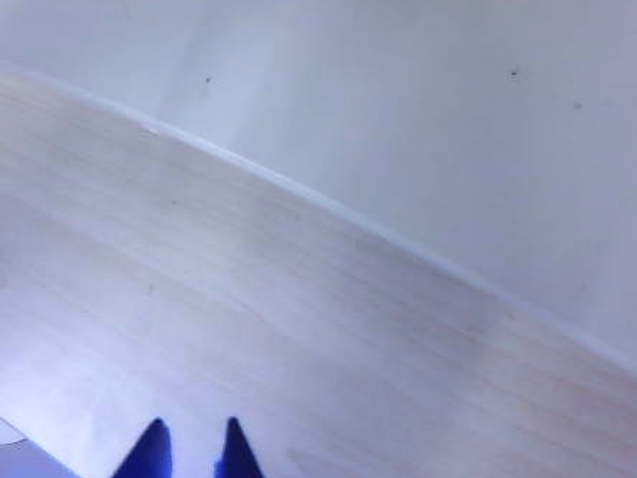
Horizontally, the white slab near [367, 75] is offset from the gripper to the right.
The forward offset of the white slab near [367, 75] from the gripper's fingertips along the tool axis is 148 millimetres.
